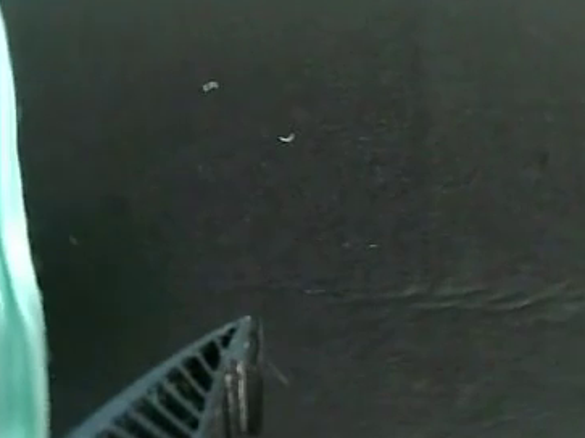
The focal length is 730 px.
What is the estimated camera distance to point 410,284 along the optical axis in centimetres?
37.6

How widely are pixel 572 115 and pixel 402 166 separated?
0.112 meters

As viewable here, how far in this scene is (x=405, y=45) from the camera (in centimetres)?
44.8

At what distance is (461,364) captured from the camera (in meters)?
0.358

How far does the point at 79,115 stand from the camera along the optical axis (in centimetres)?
41.0

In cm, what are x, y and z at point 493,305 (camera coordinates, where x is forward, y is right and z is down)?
(37.3, 10.3, 4.4)

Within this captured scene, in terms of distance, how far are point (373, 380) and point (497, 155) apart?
0.153 meters

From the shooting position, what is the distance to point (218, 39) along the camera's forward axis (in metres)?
0.441

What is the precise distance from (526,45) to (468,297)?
176 mm

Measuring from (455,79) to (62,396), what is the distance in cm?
28.2

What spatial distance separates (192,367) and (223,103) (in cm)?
31.3

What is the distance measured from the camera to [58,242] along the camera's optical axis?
0.375m

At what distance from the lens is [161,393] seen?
4.41 inches

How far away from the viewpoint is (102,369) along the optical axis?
0.347m

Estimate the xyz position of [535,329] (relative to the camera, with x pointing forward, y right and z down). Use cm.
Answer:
(36.9, 12.3, 5.6)

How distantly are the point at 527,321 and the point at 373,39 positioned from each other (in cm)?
19.3

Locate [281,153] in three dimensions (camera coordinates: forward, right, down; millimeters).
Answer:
(407, -6, -36)

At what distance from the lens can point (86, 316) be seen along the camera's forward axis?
14.09 inches
